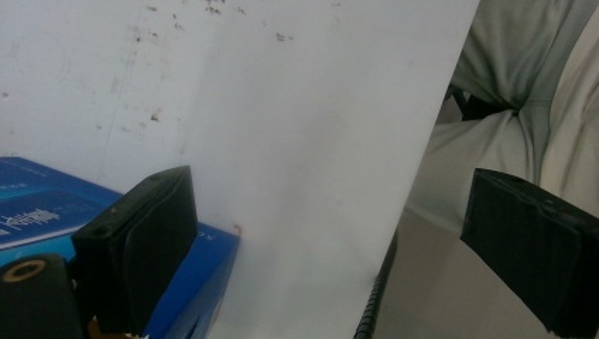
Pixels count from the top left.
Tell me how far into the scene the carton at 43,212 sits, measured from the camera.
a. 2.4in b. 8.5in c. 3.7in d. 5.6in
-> b. 8.5in
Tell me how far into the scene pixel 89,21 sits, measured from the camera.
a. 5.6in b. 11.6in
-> b. 11.6in
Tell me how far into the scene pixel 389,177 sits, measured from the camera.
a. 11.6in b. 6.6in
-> a. 11.6in
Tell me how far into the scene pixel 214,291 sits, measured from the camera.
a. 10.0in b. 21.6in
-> a. 10.0in
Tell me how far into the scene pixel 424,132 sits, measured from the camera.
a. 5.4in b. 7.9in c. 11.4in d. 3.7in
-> c. 11.4in
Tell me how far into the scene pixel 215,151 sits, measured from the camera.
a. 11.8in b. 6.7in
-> a. 11.8in
